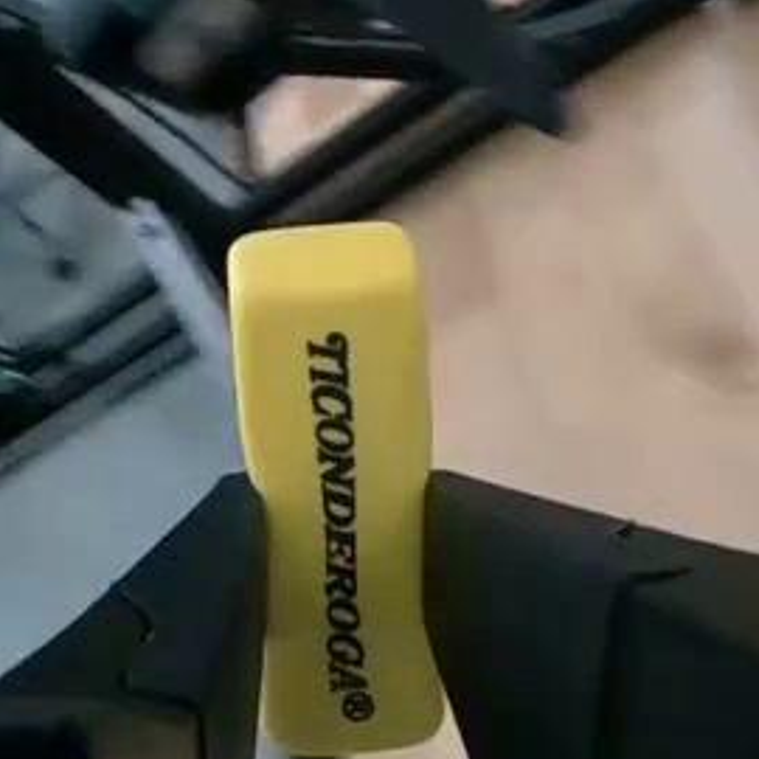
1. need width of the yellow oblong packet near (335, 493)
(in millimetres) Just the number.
18
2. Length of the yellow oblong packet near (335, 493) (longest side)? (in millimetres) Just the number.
59
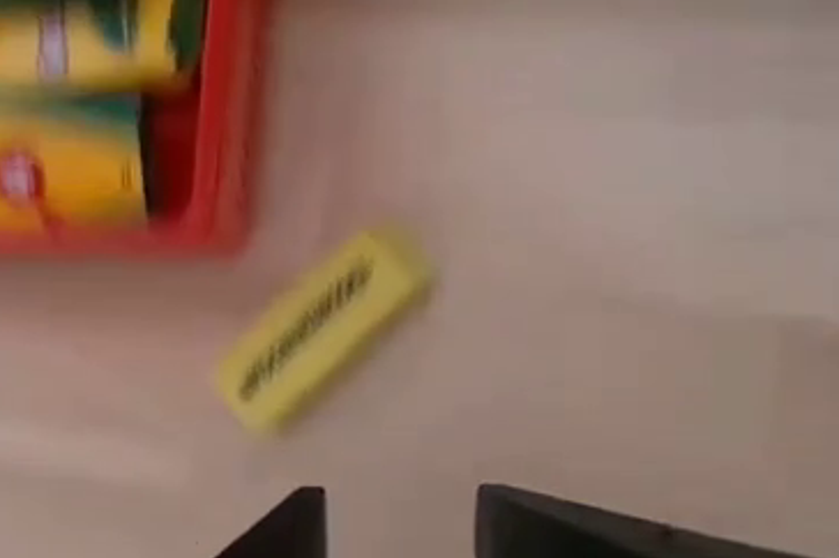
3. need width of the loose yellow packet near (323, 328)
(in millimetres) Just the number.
24
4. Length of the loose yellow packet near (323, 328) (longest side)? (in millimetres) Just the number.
61
